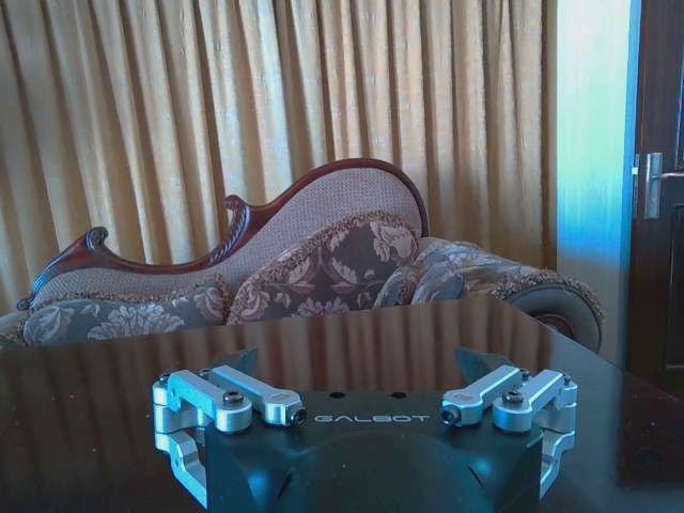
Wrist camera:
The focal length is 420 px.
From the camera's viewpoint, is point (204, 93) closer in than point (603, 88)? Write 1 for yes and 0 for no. 0
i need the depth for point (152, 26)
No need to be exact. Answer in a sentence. It's 204 centimetres away.
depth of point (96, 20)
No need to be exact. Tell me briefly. About 202 centimetres.
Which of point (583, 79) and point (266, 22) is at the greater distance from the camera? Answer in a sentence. The more distant is point (266, 22).
